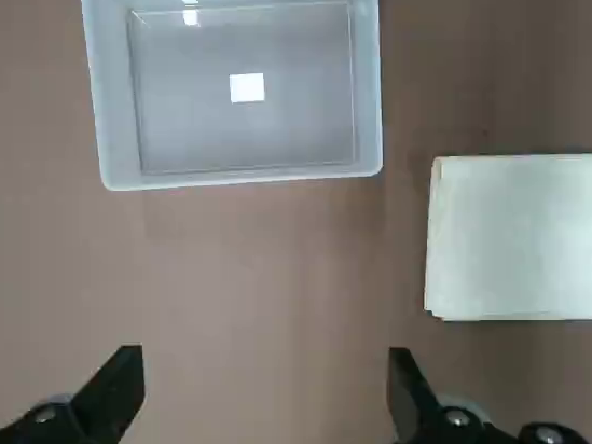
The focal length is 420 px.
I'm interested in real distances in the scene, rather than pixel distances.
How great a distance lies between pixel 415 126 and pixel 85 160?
455 millimetres

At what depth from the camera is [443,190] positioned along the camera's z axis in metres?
0.575

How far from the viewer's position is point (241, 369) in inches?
24.04

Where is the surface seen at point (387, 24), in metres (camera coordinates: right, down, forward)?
(0.122, -0.263, 0.552)

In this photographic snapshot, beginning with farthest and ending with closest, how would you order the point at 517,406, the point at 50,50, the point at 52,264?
1. the point at 517,406
2. the point at 52,264
3. the point at 50,50

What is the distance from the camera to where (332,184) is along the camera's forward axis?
1.903 feet

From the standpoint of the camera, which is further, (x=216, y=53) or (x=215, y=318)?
(x=215, y=318)

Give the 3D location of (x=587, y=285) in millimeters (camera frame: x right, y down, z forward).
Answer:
(412, 89, 593)

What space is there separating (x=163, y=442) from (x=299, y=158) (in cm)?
46.7

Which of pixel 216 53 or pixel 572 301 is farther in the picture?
pixel 572 301

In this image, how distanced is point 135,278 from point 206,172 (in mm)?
184

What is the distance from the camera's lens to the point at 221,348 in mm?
606

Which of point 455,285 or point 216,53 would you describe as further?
point 455,285

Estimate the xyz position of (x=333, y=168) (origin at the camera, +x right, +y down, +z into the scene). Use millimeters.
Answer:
(48, -68, 531)

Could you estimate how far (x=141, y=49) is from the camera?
1.812ft

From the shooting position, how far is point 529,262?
589mm

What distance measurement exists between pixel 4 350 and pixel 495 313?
28.06 inches

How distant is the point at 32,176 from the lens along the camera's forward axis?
570mm

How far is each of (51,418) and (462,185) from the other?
0.565 meters

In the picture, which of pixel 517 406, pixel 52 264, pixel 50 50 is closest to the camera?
pixel 50 50

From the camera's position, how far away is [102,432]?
113mm

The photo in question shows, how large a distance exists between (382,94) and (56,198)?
47.2 centimetres

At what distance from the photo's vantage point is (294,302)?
0.600m
